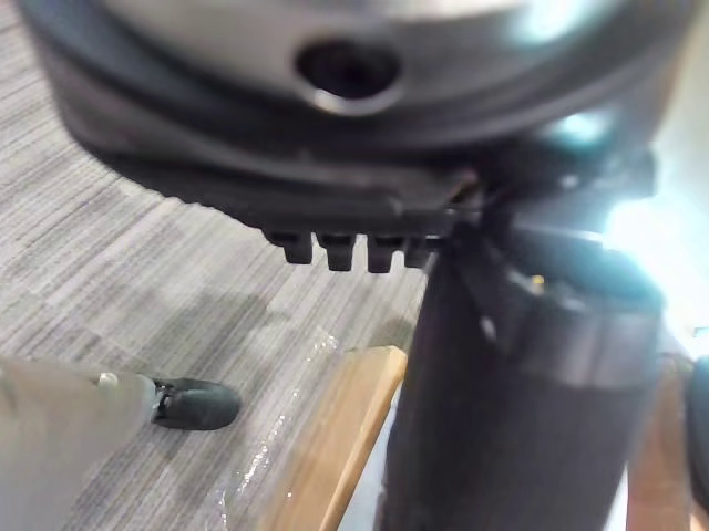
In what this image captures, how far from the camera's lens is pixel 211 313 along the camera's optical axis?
0.56 m

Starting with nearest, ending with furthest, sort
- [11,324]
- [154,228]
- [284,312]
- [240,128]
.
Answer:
[240,128] < [11,324] < [154,228] < [284,312]

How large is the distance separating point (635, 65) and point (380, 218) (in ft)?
0.14

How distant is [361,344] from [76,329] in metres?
0.47

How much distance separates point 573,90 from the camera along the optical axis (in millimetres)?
46

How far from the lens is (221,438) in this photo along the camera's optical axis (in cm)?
54.0

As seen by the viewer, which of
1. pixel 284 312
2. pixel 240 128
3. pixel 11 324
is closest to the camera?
pixel 240 128

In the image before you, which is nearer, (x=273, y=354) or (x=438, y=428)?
(x=438, y=428)

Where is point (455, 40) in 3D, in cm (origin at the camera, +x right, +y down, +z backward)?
(1.1, -3.1, -4.2)

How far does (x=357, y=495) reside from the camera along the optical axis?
38.8 cm

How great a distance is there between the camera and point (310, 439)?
1.738 feet

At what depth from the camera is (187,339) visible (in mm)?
537

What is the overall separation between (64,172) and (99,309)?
21.4cm

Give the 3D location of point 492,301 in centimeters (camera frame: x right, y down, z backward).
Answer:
(1.8, 0.3, -4.9)

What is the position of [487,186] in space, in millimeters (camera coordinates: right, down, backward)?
(20, -17, -57)

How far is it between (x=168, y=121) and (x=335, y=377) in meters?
0.56

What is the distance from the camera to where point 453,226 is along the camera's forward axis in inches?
2.51

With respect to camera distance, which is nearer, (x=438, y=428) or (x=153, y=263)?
(x=438, y=428)

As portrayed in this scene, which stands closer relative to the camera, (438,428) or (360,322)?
(438,428)

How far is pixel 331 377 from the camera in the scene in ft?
1.93

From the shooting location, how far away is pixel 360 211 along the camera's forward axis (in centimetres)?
6.4

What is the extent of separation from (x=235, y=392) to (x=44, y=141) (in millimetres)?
478

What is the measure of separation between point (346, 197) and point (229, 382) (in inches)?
22.79
